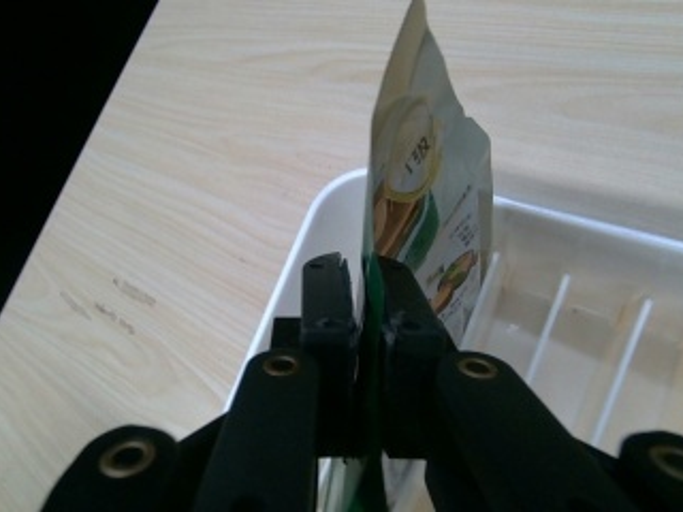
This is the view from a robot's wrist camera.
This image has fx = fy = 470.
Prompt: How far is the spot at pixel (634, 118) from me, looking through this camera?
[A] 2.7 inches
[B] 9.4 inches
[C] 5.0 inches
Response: [B] 9.4 inches

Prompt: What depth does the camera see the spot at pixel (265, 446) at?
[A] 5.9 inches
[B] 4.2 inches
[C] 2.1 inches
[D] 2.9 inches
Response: [C] 2.1 inches

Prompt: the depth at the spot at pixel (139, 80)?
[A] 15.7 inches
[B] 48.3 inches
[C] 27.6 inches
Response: [A] 15.7 inches

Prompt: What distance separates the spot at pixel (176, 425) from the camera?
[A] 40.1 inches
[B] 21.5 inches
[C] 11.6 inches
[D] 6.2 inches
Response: [C] 11.6 inches

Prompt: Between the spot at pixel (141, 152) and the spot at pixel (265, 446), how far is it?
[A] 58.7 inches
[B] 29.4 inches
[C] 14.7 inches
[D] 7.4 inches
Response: [C] 14.7 inches

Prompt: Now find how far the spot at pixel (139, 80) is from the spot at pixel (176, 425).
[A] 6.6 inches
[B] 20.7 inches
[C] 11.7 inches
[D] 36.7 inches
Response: [C] 11.7 inches

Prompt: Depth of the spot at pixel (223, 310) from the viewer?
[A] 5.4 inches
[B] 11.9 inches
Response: [B] 11.9 inches

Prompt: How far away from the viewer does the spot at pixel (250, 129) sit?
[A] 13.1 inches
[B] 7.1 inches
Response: [A] 13.1 inches

